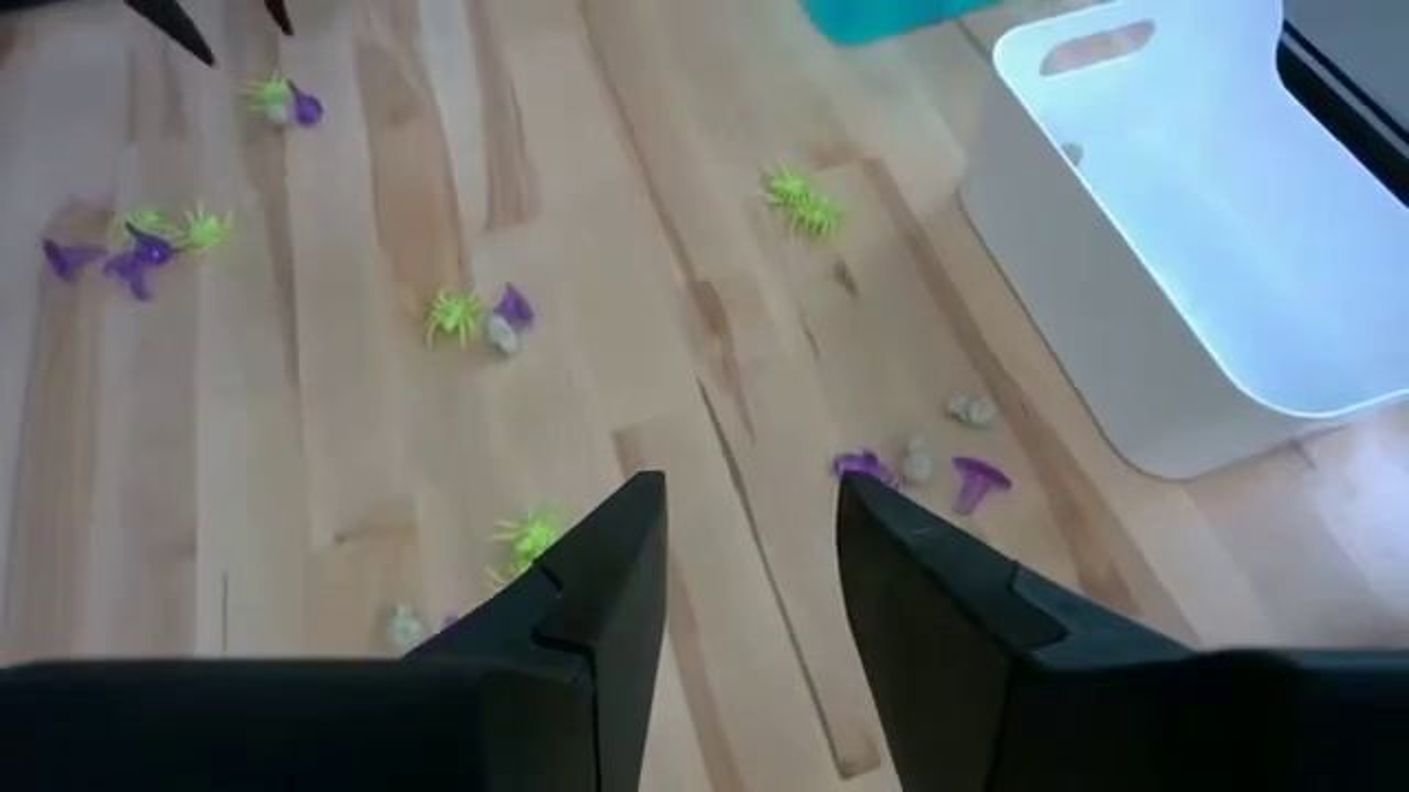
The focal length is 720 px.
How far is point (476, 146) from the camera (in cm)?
39.1
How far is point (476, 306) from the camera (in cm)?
34.1
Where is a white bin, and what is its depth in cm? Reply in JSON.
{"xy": [1200, 254], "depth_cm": 34.1}
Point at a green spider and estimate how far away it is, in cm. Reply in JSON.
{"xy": [456, 317], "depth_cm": 33.8}
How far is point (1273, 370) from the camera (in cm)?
31.1
